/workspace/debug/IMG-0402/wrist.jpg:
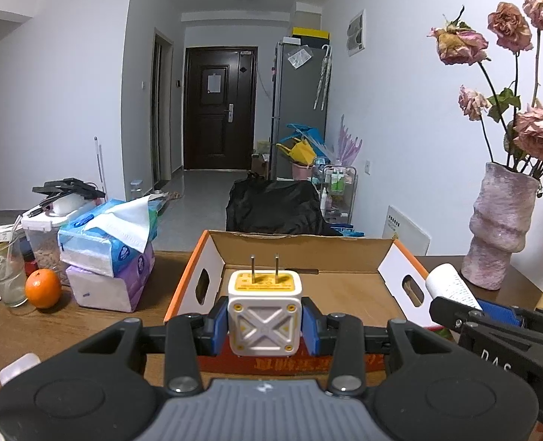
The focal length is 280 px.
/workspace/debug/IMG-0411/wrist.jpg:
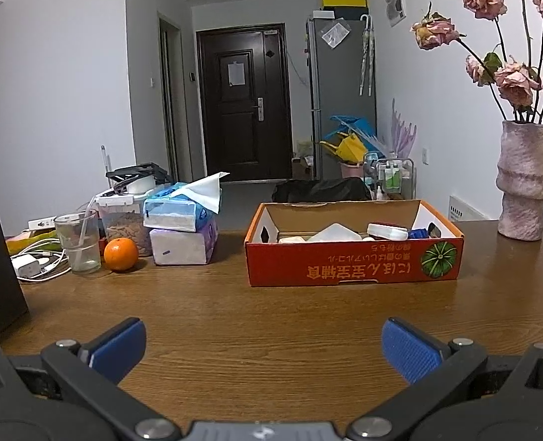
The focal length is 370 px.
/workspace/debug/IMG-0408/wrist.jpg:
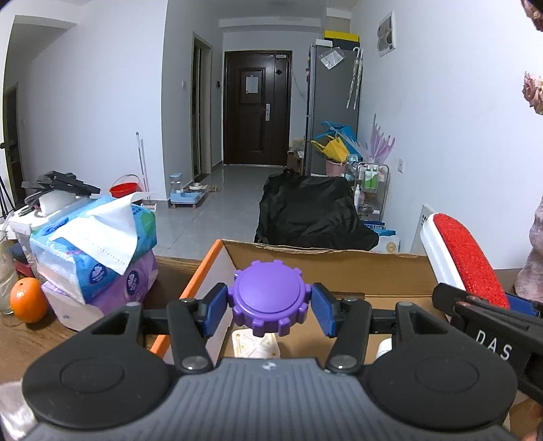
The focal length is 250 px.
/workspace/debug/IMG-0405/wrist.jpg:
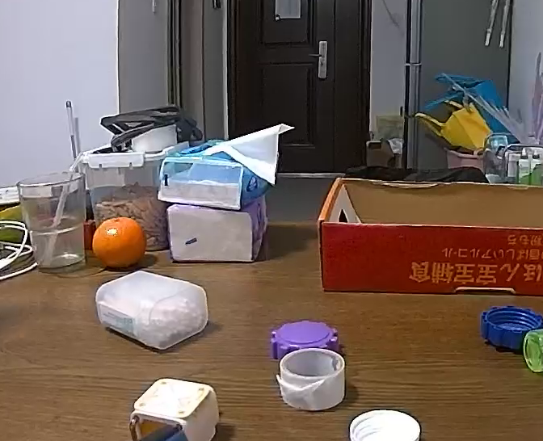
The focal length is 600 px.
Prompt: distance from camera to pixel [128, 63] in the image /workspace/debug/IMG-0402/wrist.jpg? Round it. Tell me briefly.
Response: It's 2.1 meters away.

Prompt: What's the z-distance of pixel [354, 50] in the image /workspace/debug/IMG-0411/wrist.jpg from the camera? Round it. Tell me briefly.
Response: Depth: 2.9 meters.

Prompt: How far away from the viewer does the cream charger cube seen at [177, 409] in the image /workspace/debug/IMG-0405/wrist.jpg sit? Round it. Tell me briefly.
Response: It's 0.3 meters away.

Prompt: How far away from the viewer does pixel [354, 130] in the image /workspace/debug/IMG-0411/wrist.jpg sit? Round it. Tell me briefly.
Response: Estimated at 2.5 meters.

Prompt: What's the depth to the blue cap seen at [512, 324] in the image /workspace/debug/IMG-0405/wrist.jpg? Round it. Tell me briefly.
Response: The camera is 0.5 meters from the blue cap seen at [512, 324] in the image /workspace/debug/IMG-0405/wrist.jpg.

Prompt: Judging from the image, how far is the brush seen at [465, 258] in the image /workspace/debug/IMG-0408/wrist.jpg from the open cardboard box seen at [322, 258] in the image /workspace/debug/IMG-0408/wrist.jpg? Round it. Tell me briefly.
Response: roughly 0.2 meters

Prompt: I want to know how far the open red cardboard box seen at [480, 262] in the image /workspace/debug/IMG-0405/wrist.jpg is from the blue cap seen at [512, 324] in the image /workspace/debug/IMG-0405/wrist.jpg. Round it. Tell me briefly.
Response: Straight line: 0.1 meters.

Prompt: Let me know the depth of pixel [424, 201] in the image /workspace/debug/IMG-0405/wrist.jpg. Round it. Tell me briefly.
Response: I'd say 0.8 meters.

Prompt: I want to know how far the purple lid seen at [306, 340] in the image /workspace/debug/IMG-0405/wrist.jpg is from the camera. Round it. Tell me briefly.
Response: Somewhere near 0.5 meters.

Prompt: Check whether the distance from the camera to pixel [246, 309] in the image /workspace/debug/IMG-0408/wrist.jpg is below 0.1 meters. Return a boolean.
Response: false

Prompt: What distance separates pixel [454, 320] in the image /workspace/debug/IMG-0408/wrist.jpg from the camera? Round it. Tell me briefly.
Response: Estimated at 0.1 meters.

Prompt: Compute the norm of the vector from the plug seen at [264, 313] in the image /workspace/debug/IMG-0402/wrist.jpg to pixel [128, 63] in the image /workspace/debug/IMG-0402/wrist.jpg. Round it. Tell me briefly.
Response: About 2.9 meters.

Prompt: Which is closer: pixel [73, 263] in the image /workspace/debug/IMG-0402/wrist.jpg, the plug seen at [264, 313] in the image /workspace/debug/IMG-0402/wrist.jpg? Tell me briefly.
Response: The plug seen at [264, 313] in the image /workspace/debug/IMG-0402/wrist.jpg, I think.

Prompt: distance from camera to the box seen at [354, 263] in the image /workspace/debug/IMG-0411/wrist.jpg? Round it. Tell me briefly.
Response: Close to 0.5 meters.

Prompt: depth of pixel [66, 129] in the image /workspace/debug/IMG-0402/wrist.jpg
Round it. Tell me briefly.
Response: Maybe 2.1 meters.

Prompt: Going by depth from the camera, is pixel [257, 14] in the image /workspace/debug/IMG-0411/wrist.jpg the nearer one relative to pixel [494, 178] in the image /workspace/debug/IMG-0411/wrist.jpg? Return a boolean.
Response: false

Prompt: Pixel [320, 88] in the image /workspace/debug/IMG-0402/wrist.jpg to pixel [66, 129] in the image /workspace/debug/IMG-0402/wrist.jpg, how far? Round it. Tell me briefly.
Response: 2.6 meters

